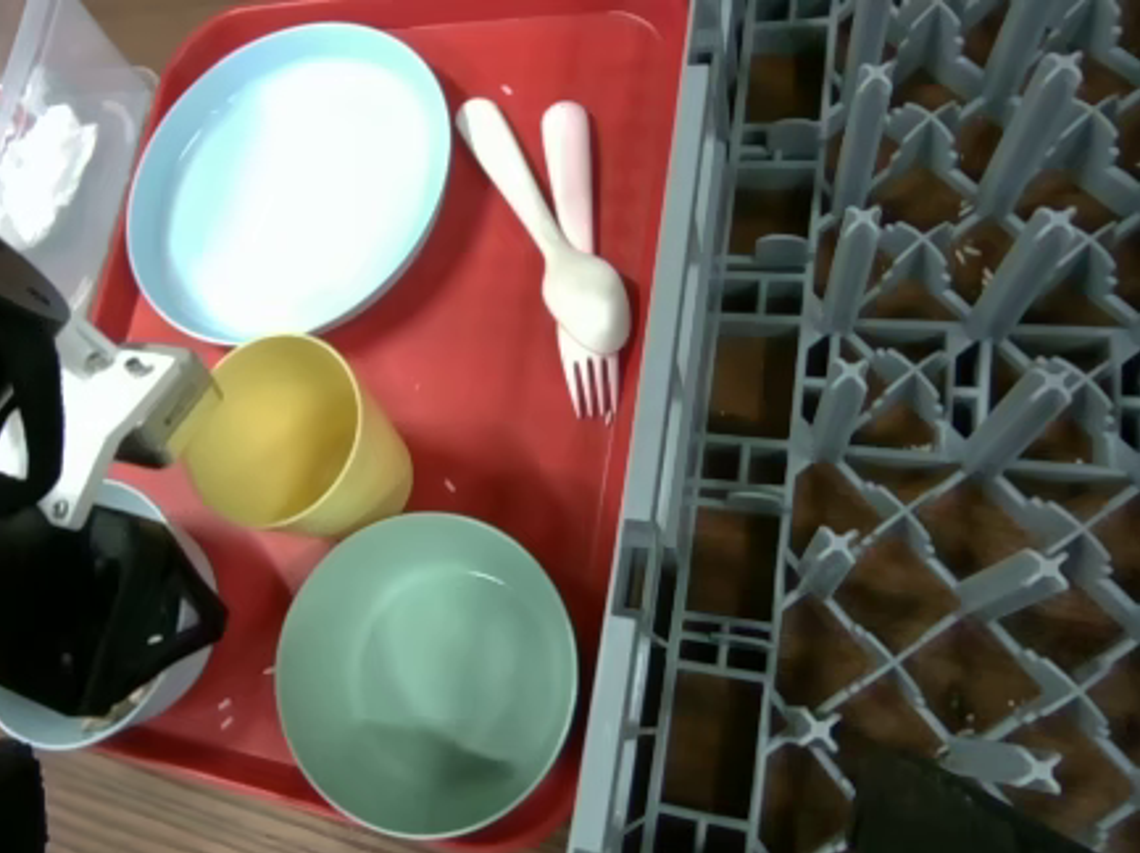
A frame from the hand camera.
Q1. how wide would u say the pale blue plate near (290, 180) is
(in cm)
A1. Probably around 18.5 centimeters.

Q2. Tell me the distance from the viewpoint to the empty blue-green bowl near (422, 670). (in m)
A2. 0.362 meters or so.

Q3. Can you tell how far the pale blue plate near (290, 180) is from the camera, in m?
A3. Approximately 0.456 meters.

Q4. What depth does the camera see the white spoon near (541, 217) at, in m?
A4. 0.398 meters or so.

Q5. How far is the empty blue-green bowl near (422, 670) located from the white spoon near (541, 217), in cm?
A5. My estimate is 21.3 centimeters.

